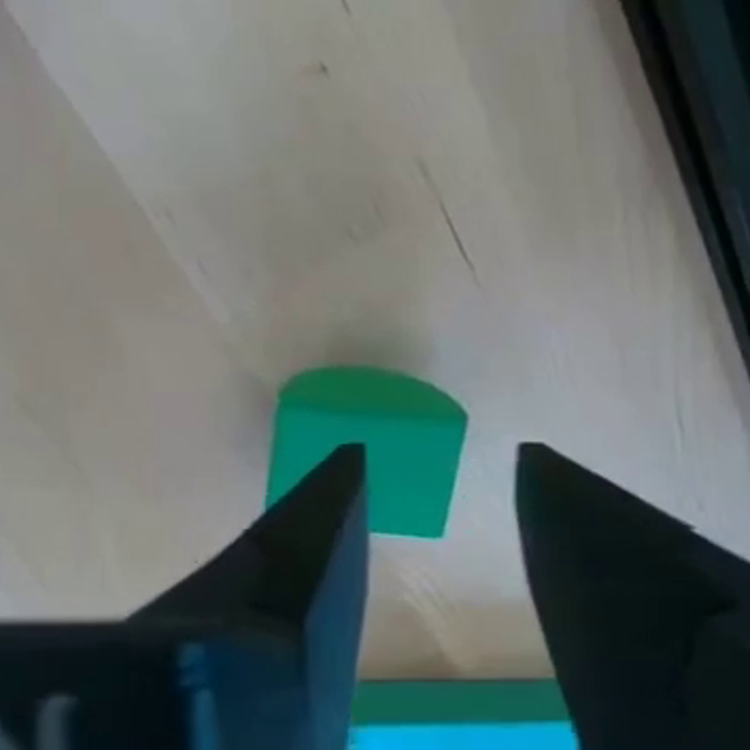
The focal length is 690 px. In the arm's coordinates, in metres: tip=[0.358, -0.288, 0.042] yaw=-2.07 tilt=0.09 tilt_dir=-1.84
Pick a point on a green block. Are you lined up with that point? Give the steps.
Green block: pixel (370, 406)
Spot straight below the gripper: (404, 402)
Error right in the image ≈ -0.008 m
Error up in the image ≈ -0.001 m
Image right, in the arm's axes = (cos(yaw), sin(yaw)) = (cos(-2.07), sin(-2.07)) = (-0.479, -0.878)
Image up, in the arm's axes = (-sin(yaw), cos(yaw)) = (0.878, -0.479)
Move = error right × image right + error up × image up = -0.008 × (-0.479, -0.878) + (-0.001) × (0.878, -0.479) = (0.003, 0.008) m
New position = tip + move = (0.358, -0.288) + (0.003, 0.008) = (0.361, -0.280) m
Distance to move = √(0.003² + 0.008²) = 0.009 m
Lined up (within 0.02 m)? 0.009 < 0.02, so yes
